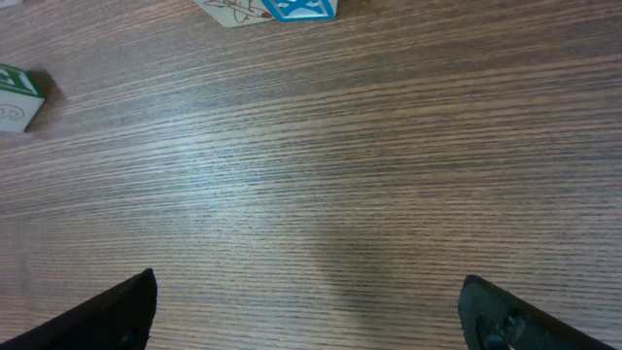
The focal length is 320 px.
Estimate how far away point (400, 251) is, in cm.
13.5
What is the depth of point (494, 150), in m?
0.12
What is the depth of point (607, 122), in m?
0.12
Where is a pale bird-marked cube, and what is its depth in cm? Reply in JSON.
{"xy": [22, 98], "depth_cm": 19.0}
